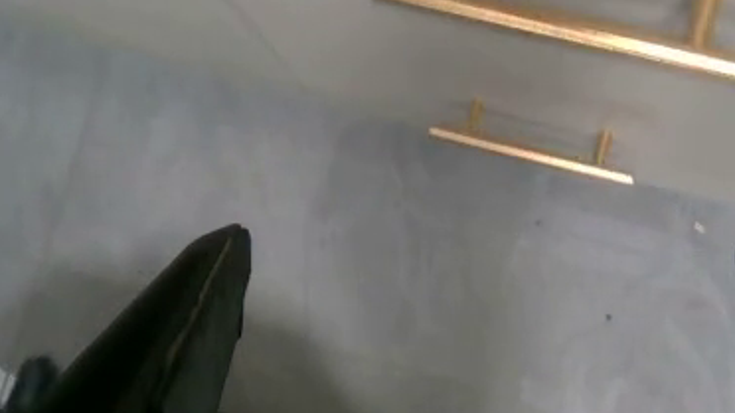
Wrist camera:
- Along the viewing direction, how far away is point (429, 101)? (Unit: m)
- ~0.483 m
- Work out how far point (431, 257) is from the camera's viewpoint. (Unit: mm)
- ~654 mm
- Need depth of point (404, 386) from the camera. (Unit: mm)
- ~641 mm
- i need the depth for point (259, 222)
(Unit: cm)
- ~70.0 cm
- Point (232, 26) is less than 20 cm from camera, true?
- no
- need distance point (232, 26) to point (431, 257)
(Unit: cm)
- ~30.3 cm
